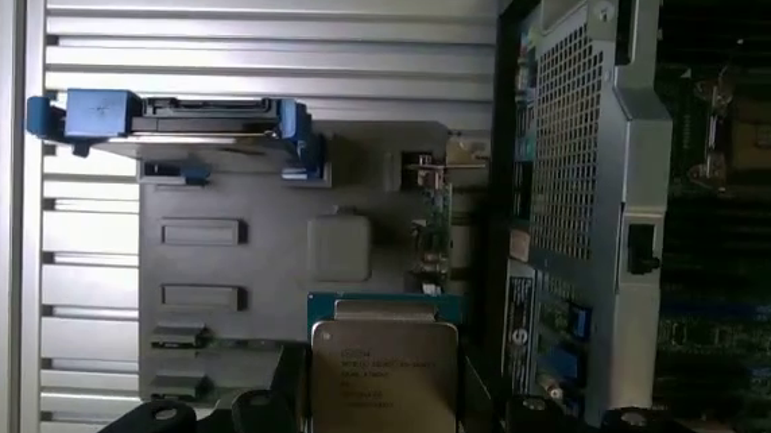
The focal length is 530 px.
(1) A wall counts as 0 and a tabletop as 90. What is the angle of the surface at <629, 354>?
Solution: 88 deg
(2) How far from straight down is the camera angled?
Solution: 1 deg
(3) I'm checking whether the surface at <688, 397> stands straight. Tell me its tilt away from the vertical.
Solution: 90 deg
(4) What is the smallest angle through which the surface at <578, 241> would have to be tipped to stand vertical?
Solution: 1 deg
